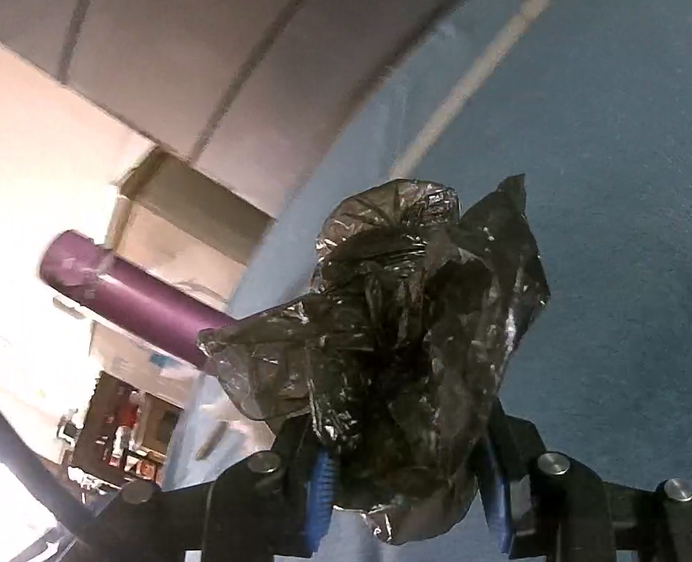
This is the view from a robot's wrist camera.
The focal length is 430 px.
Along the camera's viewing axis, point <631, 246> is 5.0 inches out.
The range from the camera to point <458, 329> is 3.5 inches.
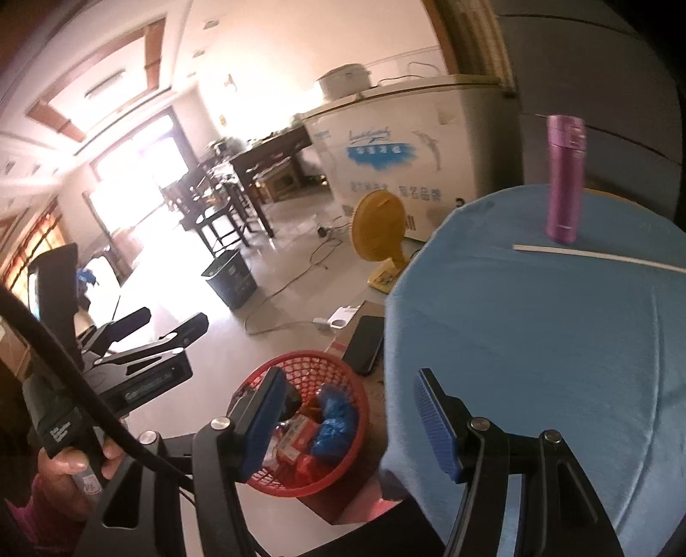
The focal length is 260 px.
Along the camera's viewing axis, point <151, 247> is 154.1 inches out.
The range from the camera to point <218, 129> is 148.2 inches.
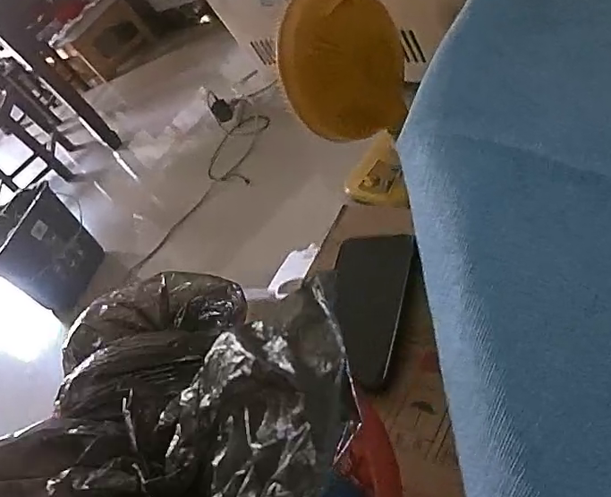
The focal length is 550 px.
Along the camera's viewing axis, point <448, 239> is 6.6 inches out.
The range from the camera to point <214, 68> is 83.2 inches.
